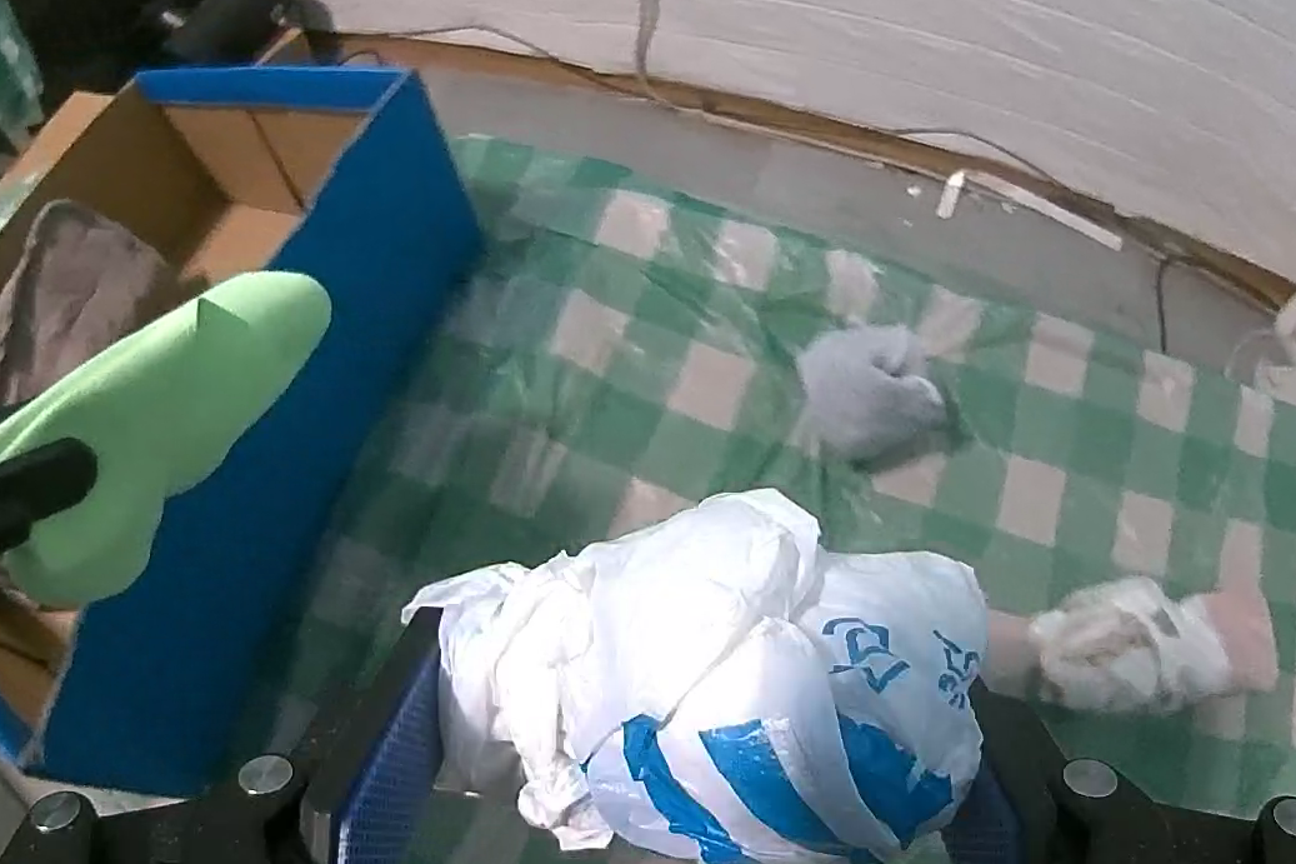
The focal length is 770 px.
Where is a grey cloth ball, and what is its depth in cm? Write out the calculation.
Location: (872, 395)
Edges: (839, 330), (895, 451)
Size in pixels = sqrt((895 - 839)**2 + (451 - 330)**2) = 133 px
Real size ~ 5.2 cm
Depth = focal length * real size / size in pixels = 770 * 5.2 / 133 = 30.1 cm
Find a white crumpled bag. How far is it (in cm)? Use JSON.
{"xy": [1135, 645], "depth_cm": 24.1}
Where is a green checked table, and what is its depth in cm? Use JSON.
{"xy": [1147, 495], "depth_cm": 30.5}
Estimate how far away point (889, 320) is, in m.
0.336
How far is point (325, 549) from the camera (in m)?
0.297
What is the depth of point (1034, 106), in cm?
74.0
